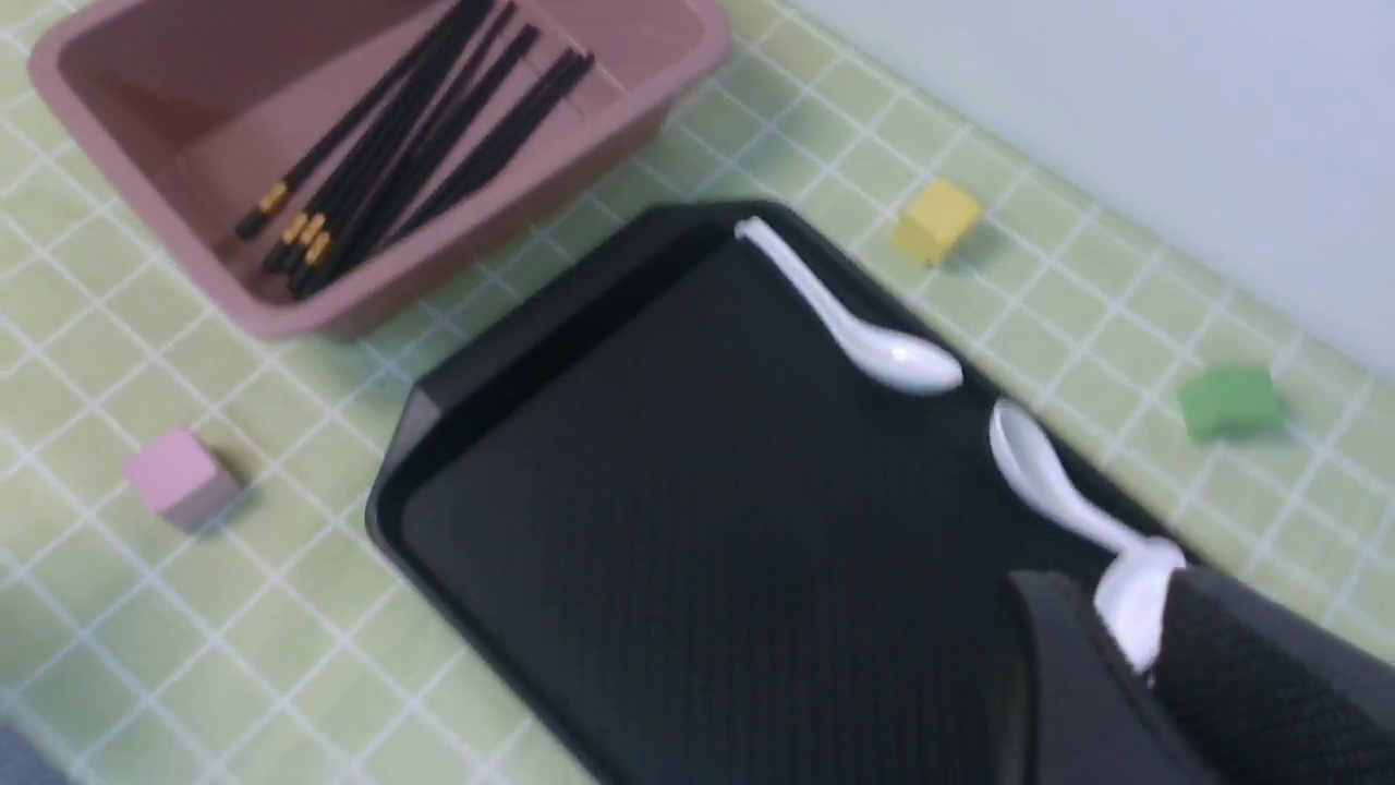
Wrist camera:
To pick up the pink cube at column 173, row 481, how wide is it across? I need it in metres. roughly 0.051m
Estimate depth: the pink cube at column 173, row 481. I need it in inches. roughly 18.7in
